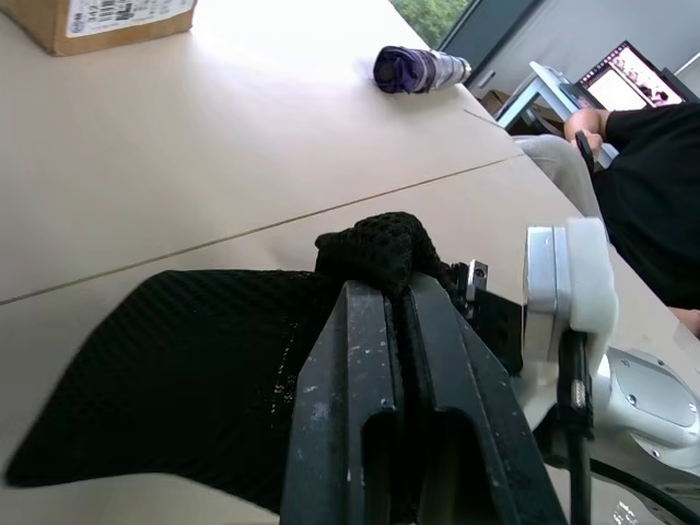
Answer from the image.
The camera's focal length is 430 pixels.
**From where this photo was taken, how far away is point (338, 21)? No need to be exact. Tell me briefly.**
The estimated depth of point (338, 21) from the camera is 56 centimeters.

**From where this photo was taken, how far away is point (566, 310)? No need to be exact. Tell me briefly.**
The estimated depth of point (566, 310) from the camera is 13 centimeters.

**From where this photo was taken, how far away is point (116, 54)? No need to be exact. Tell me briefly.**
The estimated depth of point (116, 54) from the camera is 30 centimeters.

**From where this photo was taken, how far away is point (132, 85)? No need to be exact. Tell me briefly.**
The estimated depth of point (132, 85) from the camera is 30 centimeters.

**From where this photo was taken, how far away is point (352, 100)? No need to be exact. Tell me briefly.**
The estimated depth of point (352, 100) from the camera is 46 centimeters.

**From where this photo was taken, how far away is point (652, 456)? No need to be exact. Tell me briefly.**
The estimated depth of point (652, 456) from the camera is 20 centimeters.

